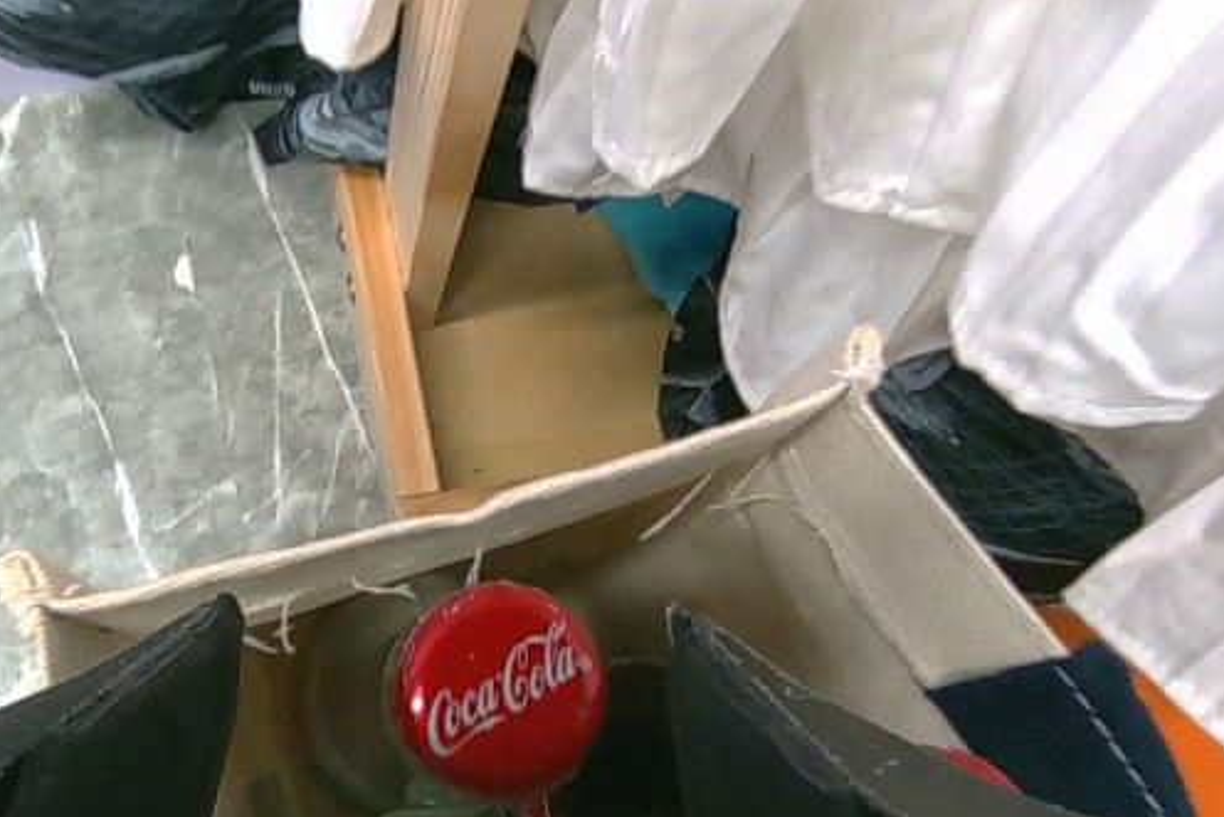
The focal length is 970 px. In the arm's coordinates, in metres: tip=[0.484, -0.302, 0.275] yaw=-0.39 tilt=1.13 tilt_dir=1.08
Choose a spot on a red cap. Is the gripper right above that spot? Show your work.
Red cap: at (450, 638)
Going straight down, the gripper lands at: (451, 629)
Error right in the picture ≈ -0.005 m
Error up in the picture ≈ -0.004 m
Picture right, in the arm's axes = (cos(yaw), sin(yaw)) = (cos(-0.39), sin(-0.39)) = (0.925, -0.380)
Picture up, in the arm's axes = (-sin(yaw), cos(yaw)) = (0.380, 0.925)
Move = error right × picture right + error up × picture up = -0.005 × (0.925, -0.380) + (-0.004) × (0.380, 0.925) = (-0.006, -0.002) m
Goal = tip + move = (0.484, -0.302) + (-0.006, -0.002) = (0.478, -0.304) m
Length of the move = √((-0.006)² + (-0.002)²) = 0.006 m
Lined up (within 0.02 m)? 0.006 < 0.02, so yes
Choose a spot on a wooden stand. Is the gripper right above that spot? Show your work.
Wooden stand: at (472, 65)
Going straight down, the gripper lands at: (451, 629)
Error right in the picture ≈ 0.013 m
Error up in the picture ≈ 0.150 m
Picture right, in the arm's axes = (cos(yaw), sin(yaw)) = (cos(-0.39), sin(-0.39)) = (0.925, -0.380)
Picture up, in the arm's axes = (-sin(yaw), cos(yaw)) = (0.380, 0.925)
Move = error right × picture right + error up × picture up = 0.013 × (0.925, -0.380) + 0.150 × (0.380, 0.925) = (0.069, 0.134) m
Goal = tip + move = (0.484, -0.302) + (0.069, 0.134) = (0.553, -0.168) m
Length of the move = √(0.069² + 0.134²) = 0.151 m
Lined up (within 0.02 m)? 0.151 ≥ 0.02, so no
